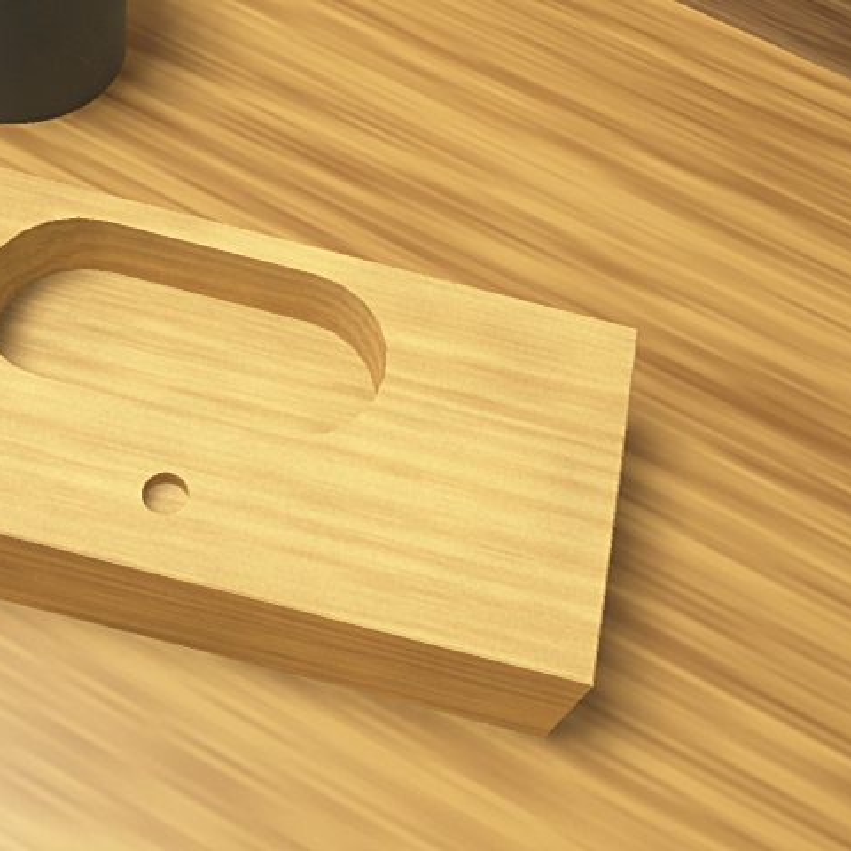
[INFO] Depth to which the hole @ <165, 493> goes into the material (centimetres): 0.4
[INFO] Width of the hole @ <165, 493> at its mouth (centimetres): 0.9
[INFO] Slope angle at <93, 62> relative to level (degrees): 88
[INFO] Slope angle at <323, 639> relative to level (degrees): 90
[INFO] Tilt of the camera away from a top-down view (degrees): 31
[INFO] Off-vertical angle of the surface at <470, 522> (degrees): 90
